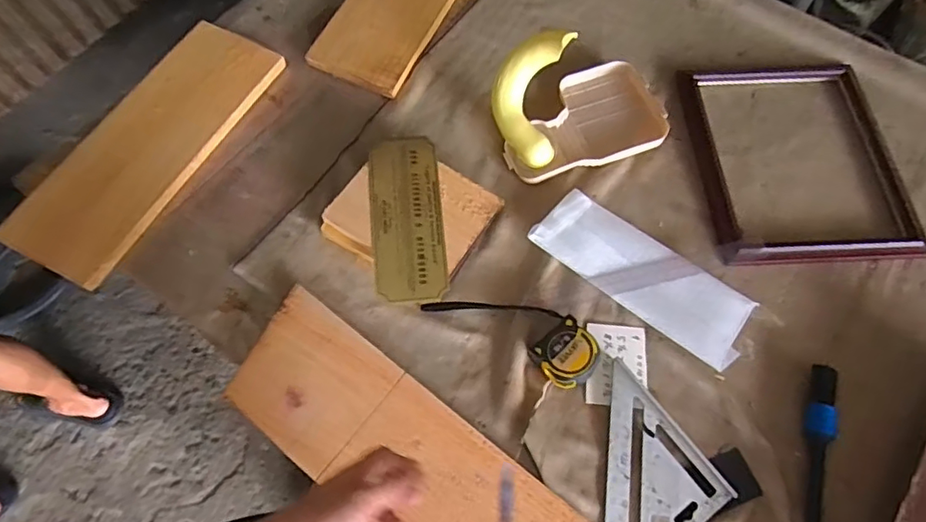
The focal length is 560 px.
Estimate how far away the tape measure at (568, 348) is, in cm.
64.0
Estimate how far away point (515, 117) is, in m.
0.700
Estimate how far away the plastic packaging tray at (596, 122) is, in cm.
78.1
